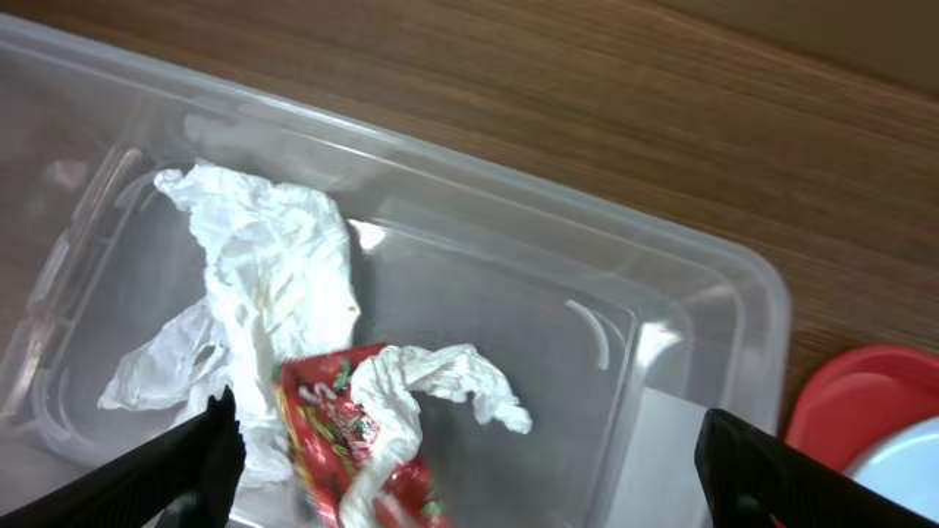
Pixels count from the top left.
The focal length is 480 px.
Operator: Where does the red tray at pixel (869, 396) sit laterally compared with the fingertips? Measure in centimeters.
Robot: 20.0 cm right
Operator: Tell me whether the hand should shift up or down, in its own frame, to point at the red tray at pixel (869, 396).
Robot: Down
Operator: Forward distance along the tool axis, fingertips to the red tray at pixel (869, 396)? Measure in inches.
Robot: About 4.4 in
